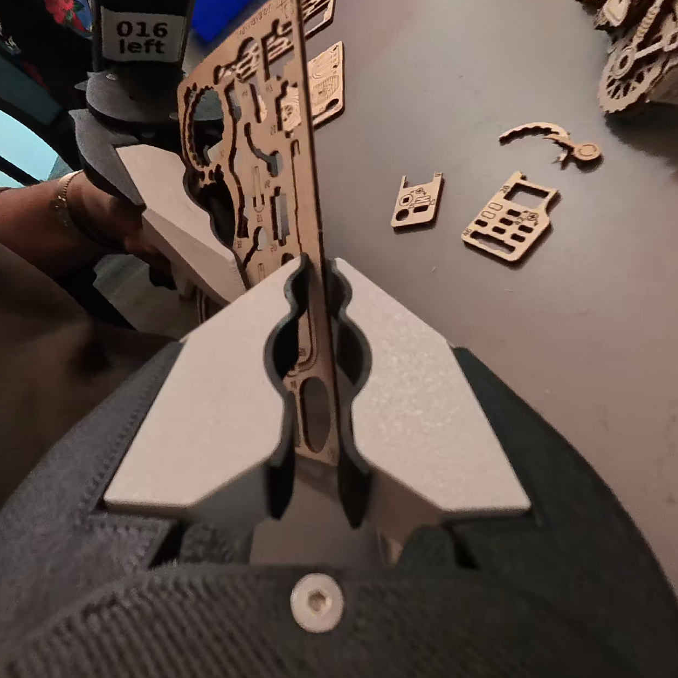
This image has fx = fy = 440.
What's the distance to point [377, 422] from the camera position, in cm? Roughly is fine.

About 8 cm from the camera.

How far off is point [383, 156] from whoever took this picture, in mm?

Estimated at 239 mm.

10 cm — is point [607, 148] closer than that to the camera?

Nope.

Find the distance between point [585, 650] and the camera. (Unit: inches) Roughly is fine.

Approximately 2 in.

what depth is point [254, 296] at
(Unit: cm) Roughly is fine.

Around 11 cm.

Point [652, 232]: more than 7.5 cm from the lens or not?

Yep.

